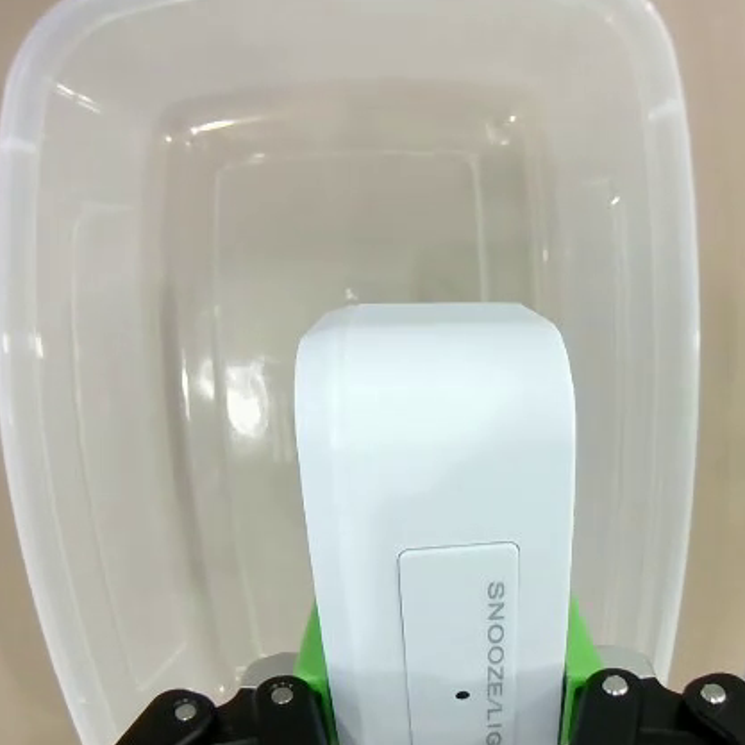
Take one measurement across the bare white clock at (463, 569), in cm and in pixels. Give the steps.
Real size: about 4.6 cm
Endpoints: (311, 569), (570, 569)
Apparent size = 570 - 311 = 259 px
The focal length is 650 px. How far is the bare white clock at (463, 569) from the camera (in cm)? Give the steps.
Depth = focal length * real size / apparent size = 650 * 4.6 / 259 = 11.5 cm
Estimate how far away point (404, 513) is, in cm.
10.9
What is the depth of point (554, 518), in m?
0.111
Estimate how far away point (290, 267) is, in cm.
26.8
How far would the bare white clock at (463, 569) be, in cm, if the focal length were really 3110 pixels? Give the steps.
Depth = focal length * real size / apparent size = 3110 * 4.6 / 259 = 55.2 cm
